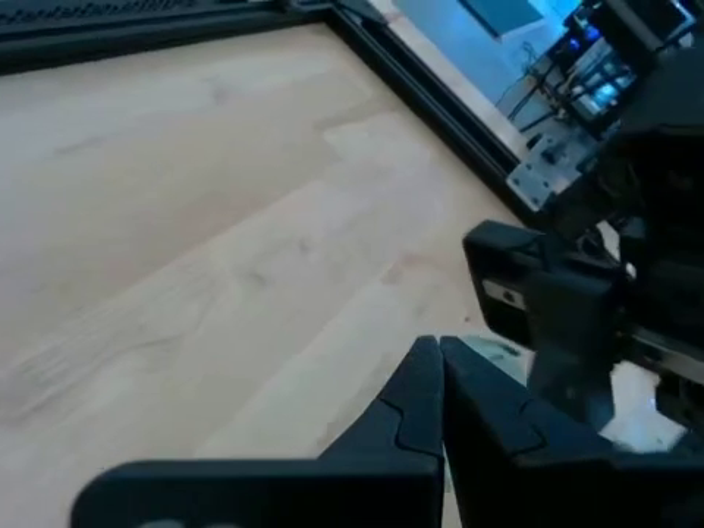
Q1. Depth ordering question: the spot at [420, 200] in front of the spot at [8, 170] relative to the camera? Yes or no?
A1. No.

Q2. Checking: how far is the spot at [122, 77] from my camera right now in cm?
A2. 36.5

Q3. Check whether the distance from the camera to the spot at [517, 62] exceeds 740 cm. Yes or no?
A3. No.

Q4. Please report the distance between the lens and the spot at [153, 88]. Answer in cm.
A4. 37.4

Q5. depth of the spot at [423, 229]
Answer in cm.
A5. 44.5

